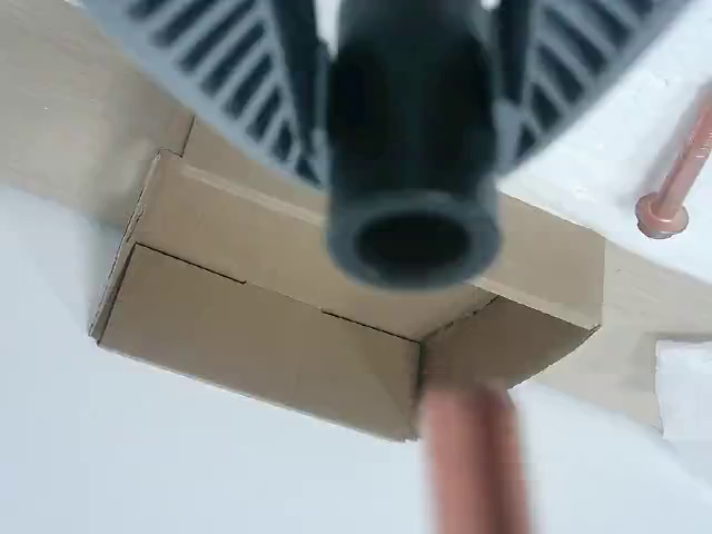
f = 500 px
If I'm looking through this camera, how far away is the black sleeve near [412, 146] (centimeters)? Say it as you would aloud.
Ten centimetres

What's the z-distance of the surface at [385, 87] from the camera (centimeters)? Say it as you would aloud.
Ten centimetres

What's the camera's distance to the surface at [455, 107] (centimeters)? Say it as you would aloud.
Ten centimetres

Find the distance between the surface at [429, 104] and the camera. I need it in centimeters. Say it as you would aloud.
Ten centimetres

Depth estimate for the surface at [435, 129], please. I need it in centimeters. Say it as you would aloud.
Ten centimetres

